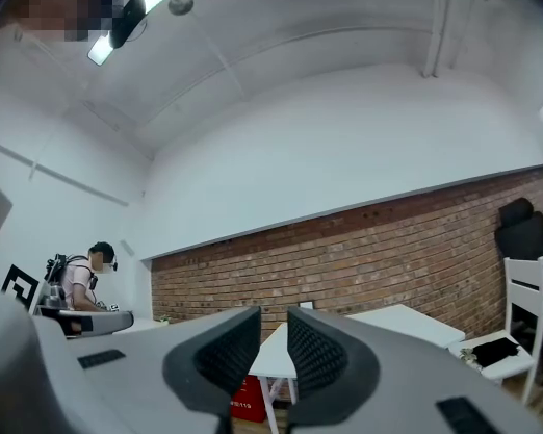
distance from camera to pixel (303, 136)? Report lengths in meters. Reply in plain English.
Pixel (303, 136) lies at roughly 1.22 m from the camera.
Distance of pixel (198, 164) from the lens? Report lengths in meters. Reply in plain English.
Relative to the camera, pixel (198, 164) sits at a depth of 1.60 m.
Where along the depth axis is pixel (192, 214), counting from the camera? Report lengths in meters. Reply in plain English.
The picture puts pixel (192, 214) at a depth of 1.38 m.
Along the viewing direction, how far away is pixel (214, 158)? Report lengths in meters. Reply in plain English.
Seen from the camera, pixel (214, 158) lies at a depth of 1.52 m.
Using depth, how far is pixel (214, 158) from pixel (233, 227)? Report lengths in meters. Reply in plain English.
The direct distance between pixel (214, 158) and pixel (233, 227) works out to 0.82 m.
What's the range from the camera to pixel (239, 146)? Report lengths in meters. Reply in plain English.
The estimated depth of pixel (239, 146) from the camera is 1.45 m.
Camera-to-pixel (233, 227) range? Report lengths in meters. Reply in plain English.
The estimated depth of pixel (233, 227) from the camera is 1.16 m.
